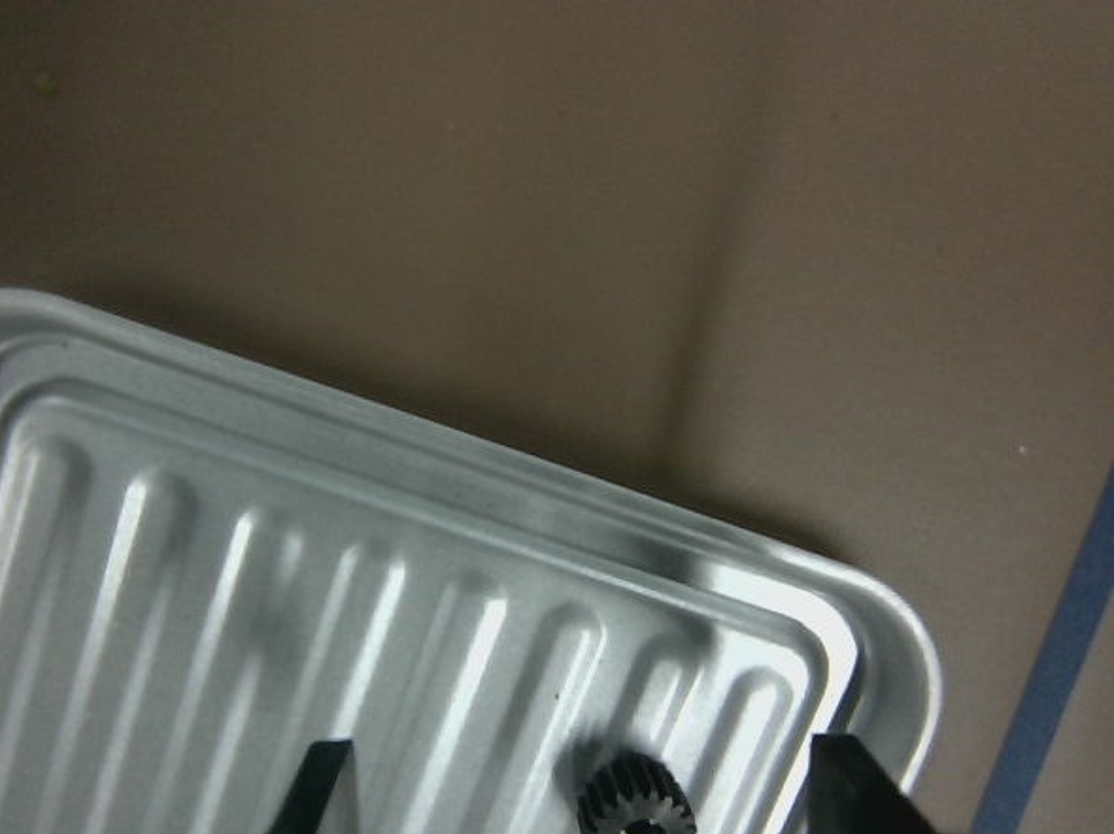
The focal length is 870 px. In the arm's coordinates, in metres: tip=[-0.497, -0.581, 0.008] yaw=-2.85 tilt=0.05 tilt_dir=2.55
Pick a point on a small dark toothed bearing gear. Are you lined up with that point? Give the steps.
Small dark toothed bearing gear: at (633, 810)
Going straight down, the gripper lands at: (574, 744)
Error right in the image ~ 0.009 m
Error up in the image ~ -0.007 m
Image right, in the arm's axes = (cos(yaw), sin(yaw)) = (cos(-2.85), sin(-2.85)) = (-0.958, -0.287)
Image up, in the arm's axes = (-sin(yaw), cos(yaw)) = (0.287, -0.958)
Move = error right * image right + error up * image up = 0.009 * (-0.958, -0.287) + (-0.007) * (0.287, -0.958) = (-0.011, 0.004) m
New position = tip + move = (-0.497, -0.581) + (-0.011, 0.004) = (-0.508, -0.577) m
Length of the move = sqrt((-0.011)**2 + 0.004**2) = 0.012 m
Lined up (within 0.02 m)? 0.012 < 0.02, so yes
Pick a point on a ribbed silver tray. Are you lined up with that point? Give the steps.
Ribbed silver tray: at (193, 561)
Going straight down, the gripper lands at: (574, 744)
Error right in the image ~ -0.070 m
Error up in the image ~ 0.040 m
Image right, in the arm's axes = (cos(yaw), sin(yaw)) = (cos(-2.85), sin(-2.85)) = (-0.958, -0.287)
Image up, in the arm's axes = (-sin(yaw), cos(yaw)) = (0.287, -0.958)
Move = error right * image right + error up * image up = -0.070 * (-0.958, -0.287) + 0.040 * (0.287, -0.958) = (0.079, -0.018) m
New position = tip + move = (-0.497, -0.581) + (0.079, -0.018) = (-0.418, -0.599) m
Length of the move = sqrt(0.079**2 + (-0.018)**2) = 0.081 m
Lined up (within 0.02 m)? 0.081 >= 0.02, so no
